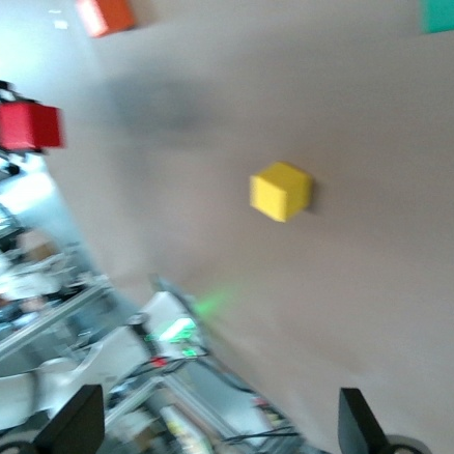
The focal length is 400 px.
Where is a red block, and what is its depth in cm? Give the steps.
Pixel: (27, 124)
Edge pixels: (29, 103), (29, 149)
Size in the image = 149 - 103 = 46 px
Real size ≈ 5.3 cm
Distance from the camera = focal length × real size / size in the image = 400 × 5.3 / 46 = 46.1 cm
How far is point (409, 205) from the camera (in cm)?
40.8
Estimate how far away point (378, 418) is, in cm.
66.6
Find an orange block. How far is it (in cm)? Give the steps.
Pixel: (103, 16)
Edge pixels: (82, 18), (135, 18)
Size in the image = 135 - 82 = 53 px
Real size ≈ 7.6 cm
Distance from the camera = focal length × real size / size in the image = 400 × 7.6 / 53 = 57.4 cm
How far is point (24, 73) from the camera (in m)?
1.020
